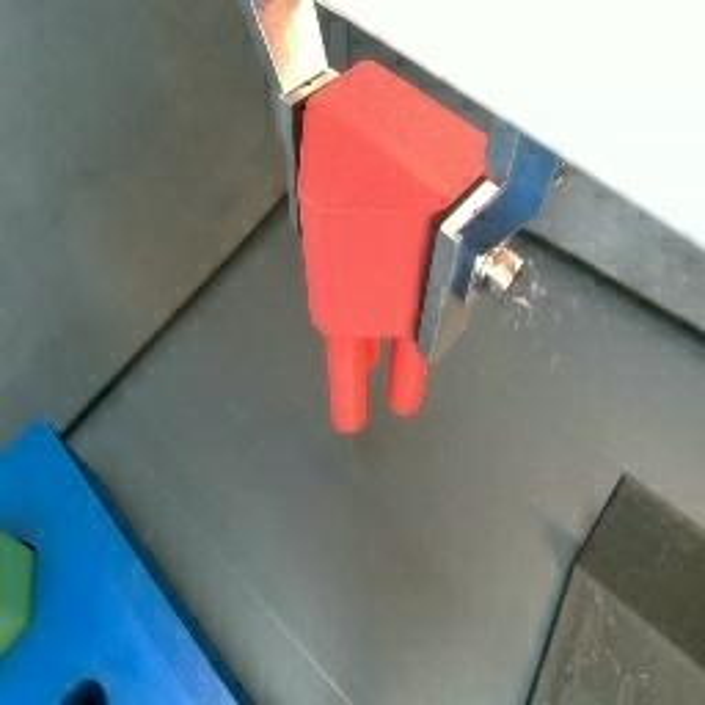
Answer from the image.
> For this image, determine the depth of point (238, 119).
29.8cm.
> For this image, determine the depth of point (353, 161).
12.4cm.
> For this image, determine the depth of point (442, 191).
12.1cm.
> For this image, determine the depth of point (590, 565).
20.5cm.
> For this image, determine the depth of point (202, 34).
27.9cm.
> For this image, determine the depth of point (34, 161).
22.8cm.
